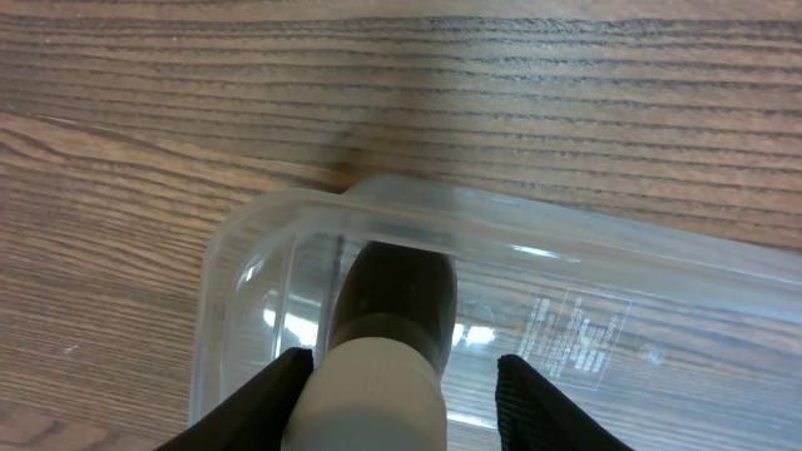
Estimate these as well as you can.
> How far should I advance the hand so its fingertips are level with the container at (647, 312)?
I'd say 0.076 meters.
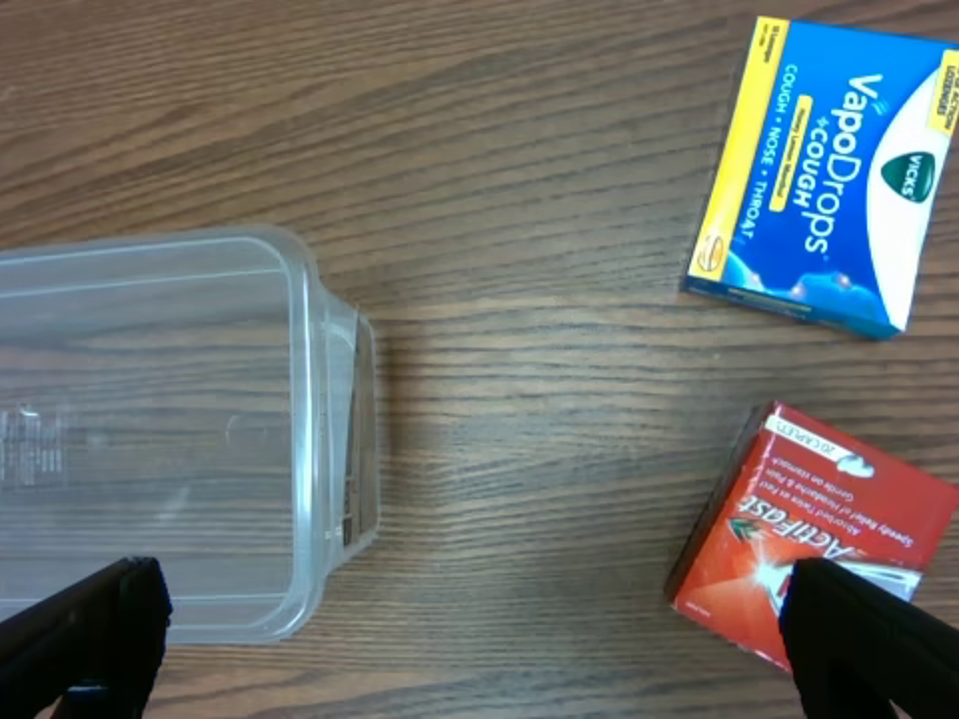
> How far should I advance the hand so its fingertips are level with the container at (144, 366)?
I'd say 0.224 meters.
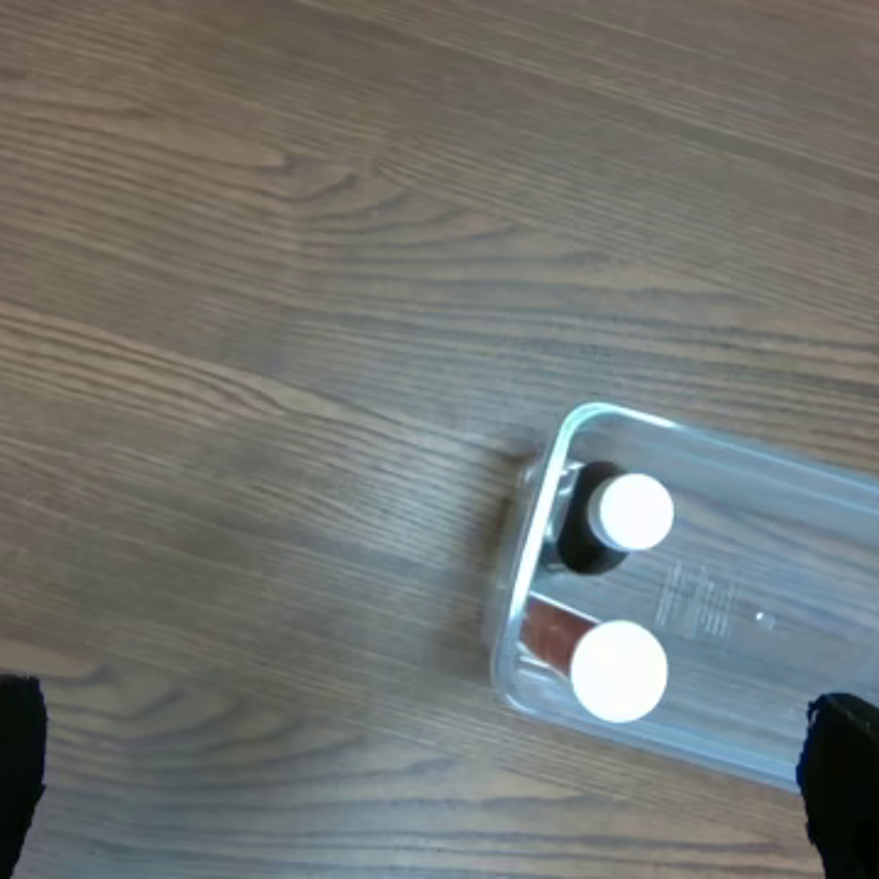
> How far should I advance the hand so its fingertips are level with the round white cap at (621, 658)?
I'd say 0.144 meters.
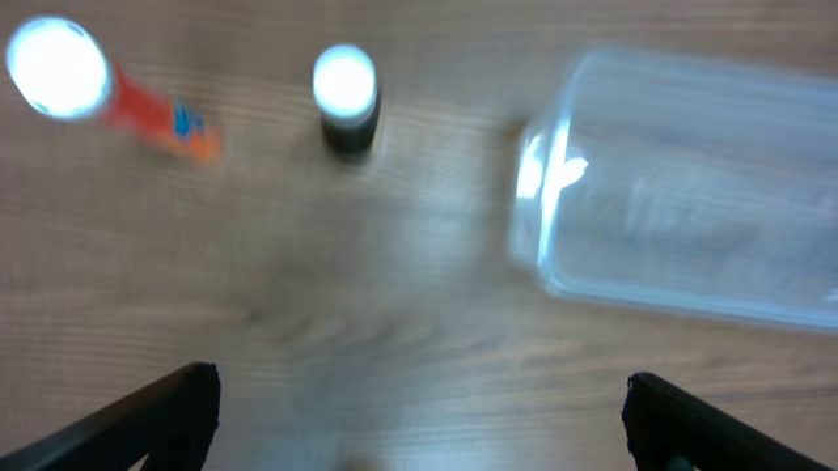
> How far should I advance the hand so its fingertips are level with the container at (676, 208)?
I'd say 0.232 meters.
